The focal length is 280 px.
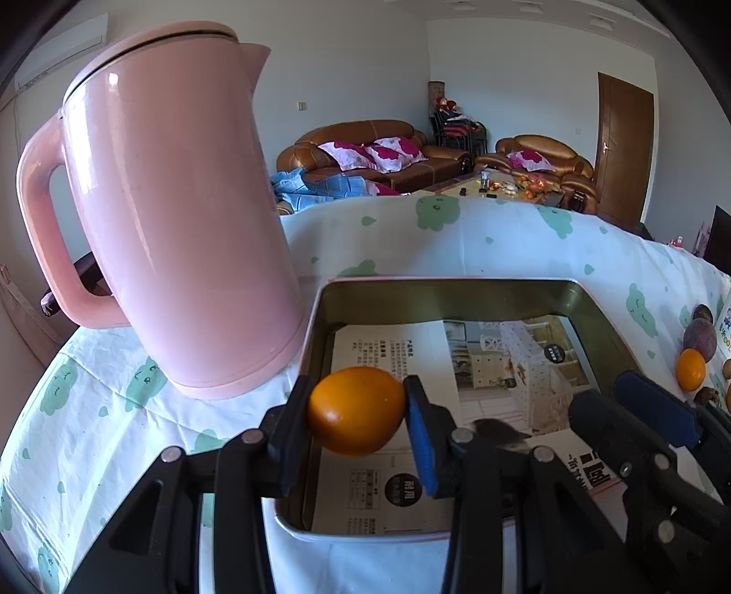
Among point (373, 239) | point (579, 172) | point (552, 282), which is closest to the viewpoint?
point (552, 282)

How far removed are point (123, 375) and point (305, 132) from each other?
279.5 centimetres

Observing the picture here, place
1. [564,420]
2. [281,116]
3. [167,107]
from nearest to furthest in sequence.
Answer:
[167,107], [564,420], [281,116]

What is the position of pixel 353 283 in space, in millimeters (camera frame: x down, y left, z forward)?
(-19, 3, 183)

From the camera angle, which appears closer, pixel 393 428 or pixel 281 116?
pixel 393 428

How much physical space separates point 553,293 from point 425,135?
13.963 ft

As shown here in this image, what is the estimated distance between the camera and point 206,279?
13.7cm

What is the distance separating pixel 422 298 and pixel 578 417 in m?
0.13

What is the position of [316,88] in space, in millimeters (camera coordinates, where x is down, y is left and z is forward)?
(-2239, 407, 2122)

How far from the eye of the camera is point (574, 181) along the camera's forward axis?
214.0 centimetres

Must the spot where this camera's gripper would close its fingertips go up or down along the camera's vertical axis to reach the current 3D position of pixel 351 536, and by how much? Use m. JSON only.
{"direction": "down", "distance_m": 0.040}

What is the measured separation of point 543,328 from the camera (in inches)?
7.49

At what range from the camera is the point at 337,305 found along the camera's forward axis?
194 mm

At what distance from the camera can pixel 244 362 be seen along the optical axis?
16.9cm

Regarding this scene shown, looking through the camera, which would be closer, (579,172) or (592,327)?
(592,327)

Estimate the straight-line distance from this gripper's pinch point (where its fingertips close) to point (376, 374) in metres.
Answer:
0.03

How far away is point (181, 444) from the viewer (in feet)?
0.47

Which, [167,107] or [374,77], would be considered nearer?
[167,107]

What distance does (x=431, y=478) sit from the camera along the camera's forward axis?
0.218ft

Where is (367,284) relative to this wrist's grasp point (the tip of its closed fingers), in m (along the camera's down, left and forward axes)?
(-0.053, -0.007, 0.053)

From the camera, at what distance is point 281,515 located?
0.08 meters

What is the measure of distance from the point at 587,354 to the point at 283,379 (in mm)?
227

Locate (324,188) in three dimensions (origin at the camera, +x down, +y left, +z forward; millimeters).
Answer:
(-601, 159, 1254)

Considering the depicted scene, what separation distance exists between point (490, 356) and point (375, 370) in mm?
115

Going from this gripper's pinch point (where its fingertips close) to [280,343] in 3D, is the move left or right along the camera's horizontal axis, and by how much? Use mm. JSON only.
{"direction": "left", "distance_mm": 52}

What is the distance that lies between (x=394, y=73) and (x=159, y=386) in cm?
410.1

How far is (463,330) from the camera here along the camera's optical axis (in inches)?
7.85
